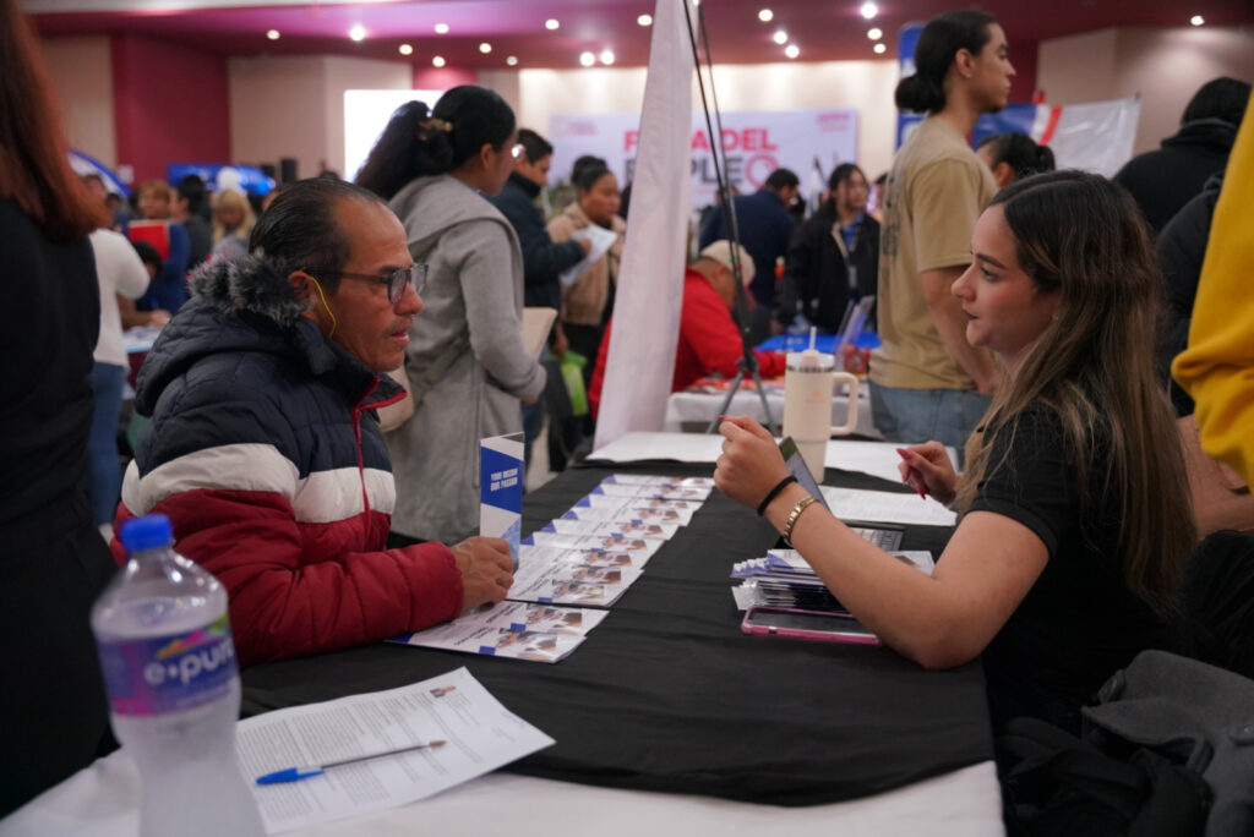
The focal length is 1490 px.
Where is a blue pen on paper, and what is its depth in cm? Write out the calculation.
Pixel: (322, 769)
Endpoints: (257, 781), (442, 743)
Span in the image = sqrt((442 - 257)^2 + (781 - 743)^2) = 189 px
Physical span: about 14.9 cm
Depth = focal length * physical span / span in the image = 1490 * 14.9 / 189 = 117.5 cm
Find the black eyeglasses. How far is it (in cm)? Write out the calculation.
Pixel: (388, 279)
Endpoints: (301, 268), (425, 282)
Span in the image = sqrt((425 - 301)^2 + (282 - 268)^2) = 125 px
Physical span: about 13.5 cm
Depth = focal length * physical span / span in the image = 1490 * 13.5 / 125 = 160.9 cm
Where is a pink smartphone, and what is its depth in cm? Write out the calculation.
Pixel: (806, 625)
Endpoints: (740, 623), (878, 636)
Span in the image = sqrt((878 - 740)^2 + (636 - 623)^2) = 139 px
Physical span: about 13.6 cm
Depth = focal length * physical span / span in the image = 1490 * 13.6 / 139 = 145.8 cm
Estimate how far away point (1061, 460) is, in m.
1.440
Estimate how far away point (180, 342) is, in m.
1.459
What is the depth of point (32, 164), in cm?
142.2
